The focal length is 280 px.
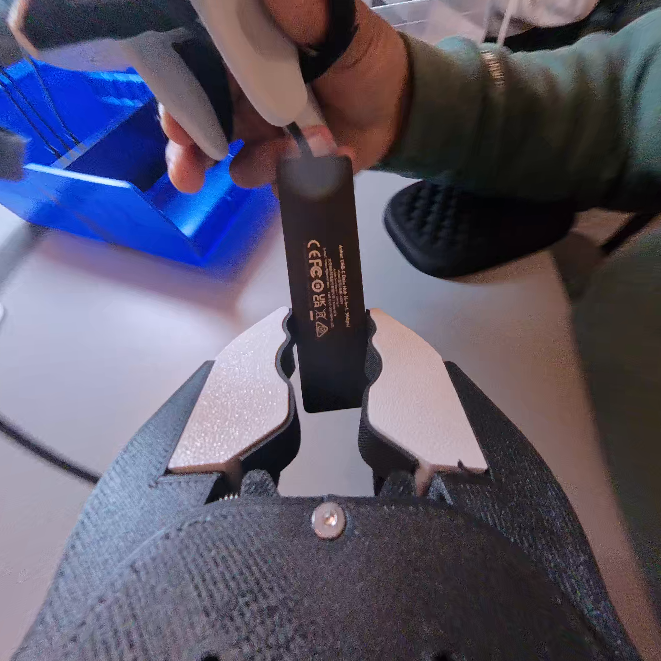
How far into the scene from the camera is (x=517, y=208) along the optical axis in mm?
272

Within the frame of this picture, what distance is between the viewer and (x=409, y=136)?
0.187 metres

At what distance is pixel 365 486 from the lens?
191 millimetres

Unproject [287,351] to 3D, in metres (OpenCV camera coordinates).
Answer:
(-0.016, 0.008, 0.102)

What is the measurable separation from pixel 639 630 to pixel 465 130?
0.318 meters

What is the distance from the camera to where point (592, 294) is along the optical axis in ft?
0.715

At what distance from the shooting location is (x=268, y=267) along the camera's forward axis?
0.946 feet

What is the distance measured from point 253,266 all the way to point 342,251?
7.51 inches

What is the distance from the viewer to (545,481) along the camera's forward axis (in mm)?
60

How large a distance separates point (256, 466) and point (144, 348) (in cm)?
23.8

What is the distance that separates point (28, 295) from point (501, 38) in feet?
3.278

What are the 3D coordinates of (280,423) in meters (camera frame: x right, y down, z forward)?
(-0.013, 0.024, 0.072)

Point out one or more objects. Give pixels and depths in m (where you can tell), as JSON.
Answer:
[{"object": "blue bin", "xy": [107, 200], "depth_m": 0.224}, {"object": "flat black USB hub", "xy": [322, 250], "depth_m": 0.121}, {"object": "black cable", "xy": [43, 454]}, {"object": "grey table", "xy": [107, 339], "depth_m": 0.257}]

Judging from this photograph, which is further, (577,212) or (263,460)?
(577,212)

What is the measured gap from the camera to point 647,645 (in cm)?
14.9

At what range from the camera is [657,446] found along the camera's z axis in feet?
0.514

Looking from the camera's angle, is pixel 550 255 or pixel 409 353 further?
pixel 550 255

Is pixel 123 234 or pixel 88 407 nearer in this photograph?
pixel 88 407
